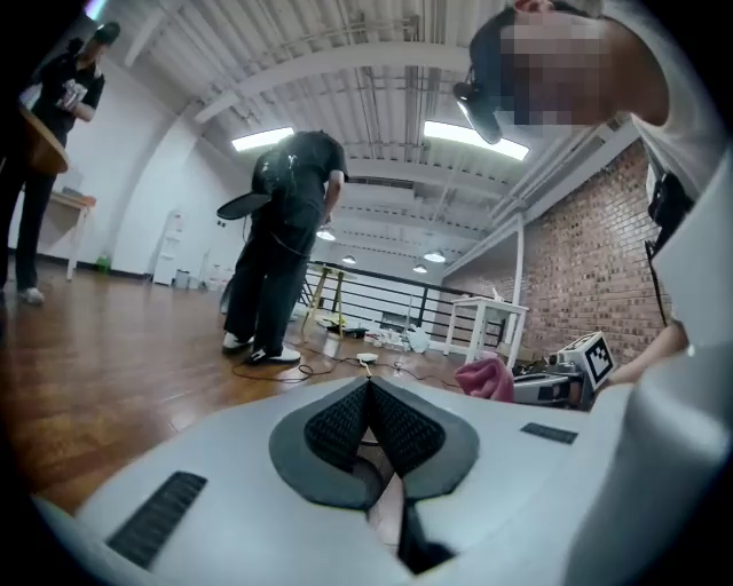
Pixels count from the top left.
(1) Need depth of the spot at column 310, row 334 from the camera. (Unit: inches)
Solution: Its depth is about 71.6 in.
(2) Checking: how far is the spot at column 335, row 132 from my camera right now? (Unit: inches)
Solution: Maybe 87.9 in.
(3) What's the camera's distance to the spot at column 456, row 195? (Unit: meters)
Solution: Its depth is about 3.155 m.
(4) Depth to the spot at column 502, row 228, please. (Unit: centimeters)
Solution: Maybe 300.1 cm.
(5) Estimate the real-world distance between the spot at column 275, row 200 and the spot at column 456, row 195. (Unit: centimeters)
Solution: I get 368.5 cm.
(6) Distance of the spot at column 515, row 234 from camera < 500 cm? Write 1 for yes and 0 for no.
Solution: 1
